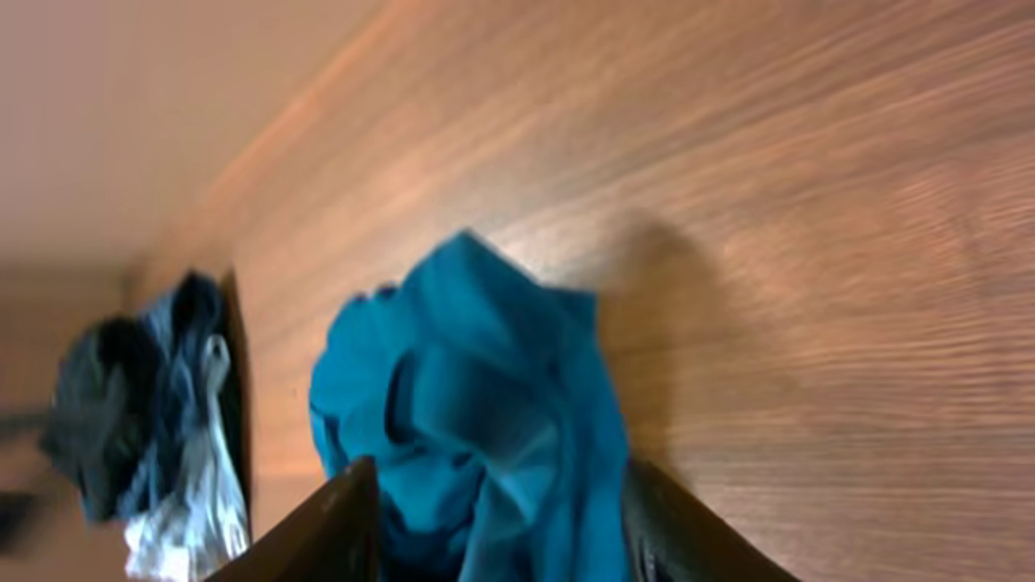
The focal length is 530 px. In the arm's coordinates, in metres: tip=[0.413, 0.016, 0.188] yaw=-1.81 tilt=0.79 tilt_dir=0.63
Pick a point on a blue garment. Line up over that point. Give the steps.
Blue garment: at (461, 390)
Spot straight below the gripper: (768, 379)
Gap right in the image ~ -0.098 m
Gap up in the image ~ -0.002 m
Image right, in the arm's axes = (cos(yaw), sin(yaw)) = (cos(-1.81), sin(-1.81)) = (-0.237, -0.972)
Image up, in the arm's axes = (-sin(yaw), cos(yaw)) = (0.972, -0.237)
Move = gap right * image right + gap up * image up = -0.098 * (-0.237, -0.972) + (-0.002) * (0.972, -0.237) = (0.021, 0.096) m
Target = tip + move = (0.413, 0.016) + (0.021, 0.096) = (0.434, 0.112) m
Length of the move = sqrt(0.021**2 + 0.096**2) = 0.098 m
Lined up before the move (within 0.02 m)? 0.098 >= 0.02, so no
